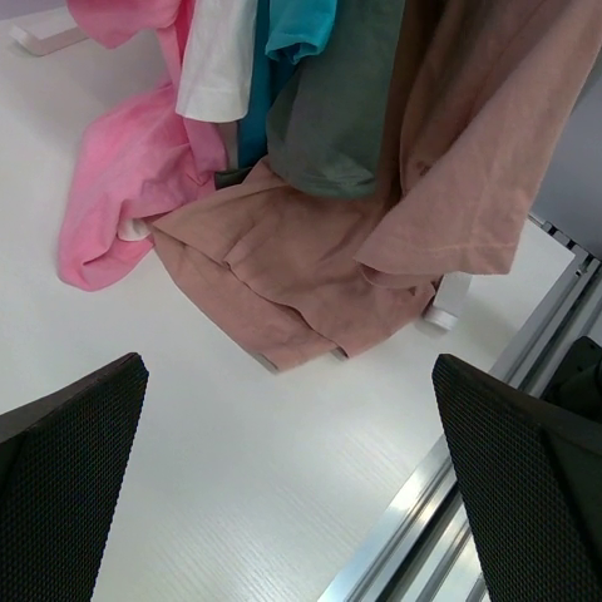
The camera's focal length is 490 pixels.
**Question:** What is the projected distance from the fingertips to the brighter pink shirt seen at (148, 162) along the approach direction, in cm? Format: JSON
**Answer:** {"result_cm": 29.9}

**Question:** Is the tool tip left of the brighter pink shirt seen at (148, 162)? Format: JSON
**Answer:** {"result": false}

